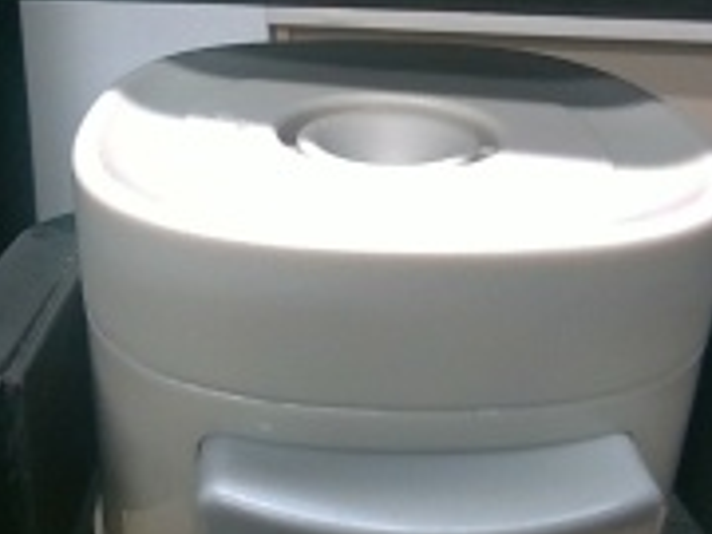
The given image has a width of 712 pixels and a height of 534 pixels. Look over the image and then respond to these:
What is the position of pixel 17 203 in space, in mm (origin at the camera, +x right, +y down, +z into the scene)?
(-638, -119, 1568)

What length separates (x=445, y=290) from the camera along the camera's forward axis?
6.2 centimetres

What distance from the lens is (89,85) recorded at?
1563mm

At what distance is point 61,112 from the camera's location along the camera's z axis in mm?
1590

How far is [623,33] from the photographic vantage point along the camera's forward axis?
1.377 meters

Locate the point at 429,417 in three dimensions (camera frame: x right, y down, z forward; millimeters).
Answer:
(5, 11, 65)

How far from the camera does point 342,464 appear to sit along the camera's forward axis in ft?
0.214

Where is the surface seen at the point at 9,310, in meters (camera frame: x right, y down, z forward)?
(-0.031, 0.004, 0.075)

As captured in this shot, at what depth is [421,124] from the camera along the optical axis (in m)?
0.084

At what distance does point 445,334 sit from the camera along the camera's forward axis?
0.206 ft

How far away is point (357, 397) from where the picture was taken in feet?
0.211

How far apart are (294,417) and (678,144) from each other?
0.043 m

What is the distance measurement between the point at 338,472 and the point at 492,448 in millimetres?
12

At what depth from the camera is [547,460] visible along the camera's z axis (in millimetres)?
68
